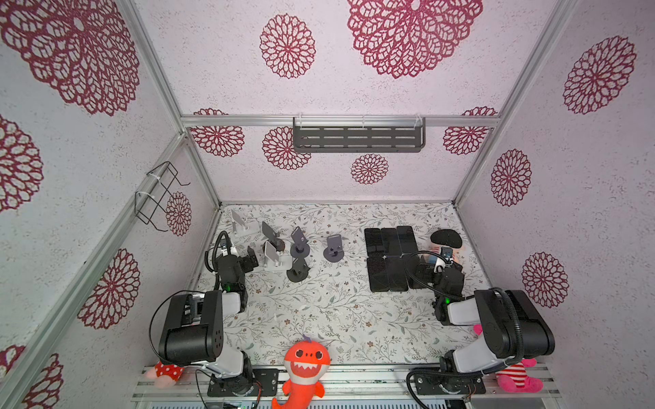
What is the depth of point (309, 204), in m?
1.252
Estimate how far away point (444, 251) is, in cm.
80.5
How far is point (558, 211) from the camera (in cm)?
74.7
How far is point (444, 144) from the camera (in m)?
1.057
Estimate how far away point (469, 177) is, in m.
1.150
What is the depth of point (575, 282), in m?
0.700
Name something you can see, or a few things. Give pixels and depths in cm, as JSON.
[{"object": "front middle blue phone", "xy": [390, 237], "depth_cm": 109.7}, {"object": "white front middle stand", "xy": [271, 253], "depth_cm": 98.2}, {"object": "black front left stand", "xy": [300, 271], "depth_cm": 95.2}, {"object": "purple back middle stand", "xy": [334, 253], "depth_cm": 100.4}]
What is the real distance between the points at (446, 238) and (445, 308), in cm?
35.4
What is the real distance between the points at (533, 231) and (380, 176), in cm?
61.0
